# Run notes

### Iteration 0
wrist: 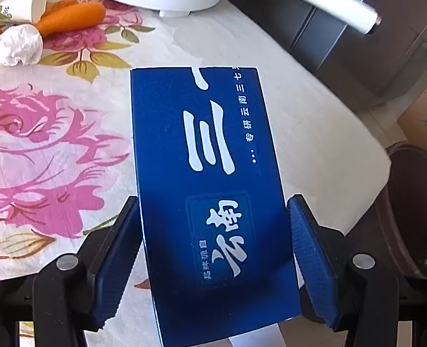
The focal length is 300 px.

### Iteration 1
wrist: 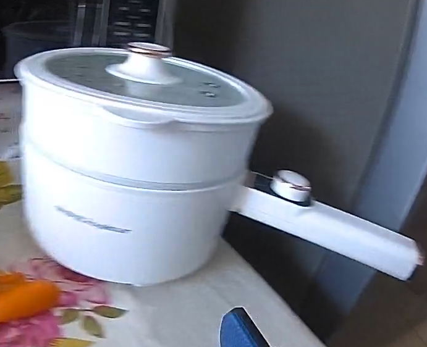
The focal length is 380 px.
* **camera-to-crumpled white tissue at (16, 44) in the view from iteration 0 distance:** 20.4 centimeters
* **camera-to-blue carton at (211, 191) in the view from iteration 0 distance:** 11.4 centimeters
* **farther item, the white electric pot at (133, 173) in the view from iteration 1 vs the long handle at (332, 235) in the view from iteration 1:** the long handle
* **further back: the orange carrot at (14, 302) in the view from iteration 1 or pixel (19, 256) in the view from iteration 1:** pixel (19, 256) in the view from iteration 1
